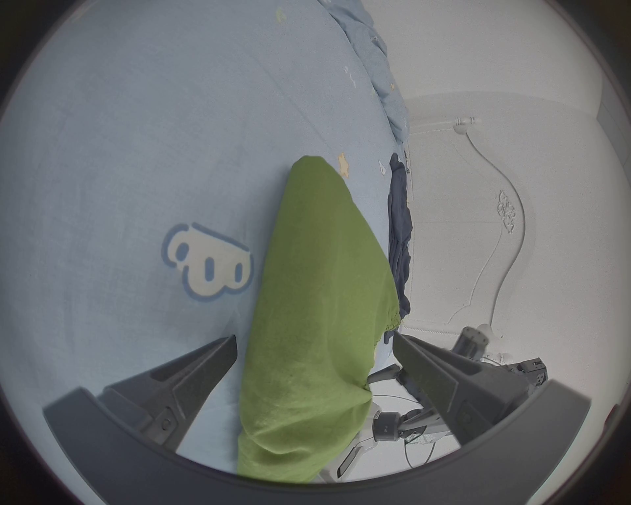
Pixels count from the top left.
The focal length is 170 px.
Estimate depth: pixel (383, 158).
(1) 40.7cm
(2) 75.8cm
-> 1
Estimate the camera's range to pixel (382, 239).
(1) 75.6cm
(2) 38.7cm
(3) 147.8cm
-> 2
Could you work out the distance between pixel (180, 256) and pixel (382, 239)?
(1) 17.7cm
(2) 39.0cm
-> 2
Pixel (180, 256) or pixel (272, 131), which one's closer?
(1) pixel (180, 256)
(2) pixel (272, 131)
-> 1
